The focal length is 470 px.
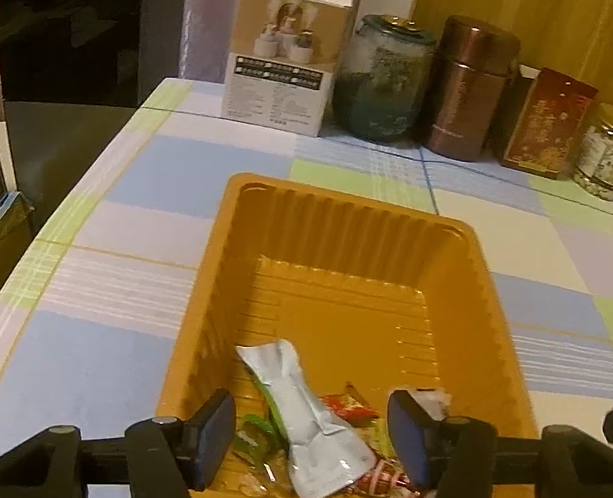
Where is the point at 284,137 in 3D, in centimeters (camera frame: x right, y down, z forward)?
(-2.9, -14.5, 59.9)

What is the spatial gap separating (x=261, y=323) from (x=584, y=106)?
582mm

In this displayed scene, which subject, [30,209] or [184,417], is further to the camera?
[30,209]

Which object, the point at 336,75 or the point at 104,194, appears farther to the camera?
the point at 336,75

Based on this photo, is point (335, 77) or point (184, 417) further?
point (335, 77)

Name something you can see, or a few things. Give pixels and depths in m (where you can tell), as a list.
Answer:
- white pouch (307, 422): 0.266 m
- glass jar (385, 73)
- orange tray (225, 238): 0.319 m
- loose wrapped sweets (389, 479): 0.249 m
- brown canister (474, 88): 0.593 m
- white box (285, 56): 0.549 m

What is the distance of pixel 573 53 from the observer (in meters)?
0.634

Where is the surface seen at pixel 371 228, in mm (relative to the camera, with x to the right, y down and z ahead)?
(55, -18, 399)

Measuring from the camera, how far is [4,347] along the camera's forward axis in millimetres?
285

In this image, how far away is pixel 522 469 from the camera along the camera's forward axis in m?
0.085

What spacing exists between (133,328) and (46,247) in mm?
127

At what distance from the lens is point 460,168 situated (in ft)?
2.092

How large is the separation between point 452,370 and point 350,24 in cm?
43.7

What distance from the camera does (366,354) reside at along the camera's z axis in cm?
35.1

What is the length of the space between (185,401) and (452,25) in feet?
1.900

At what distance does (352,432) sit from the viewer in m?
0.260

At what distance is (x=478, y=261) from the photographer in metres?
0.368

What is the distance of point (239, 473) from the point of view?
0.828 ft
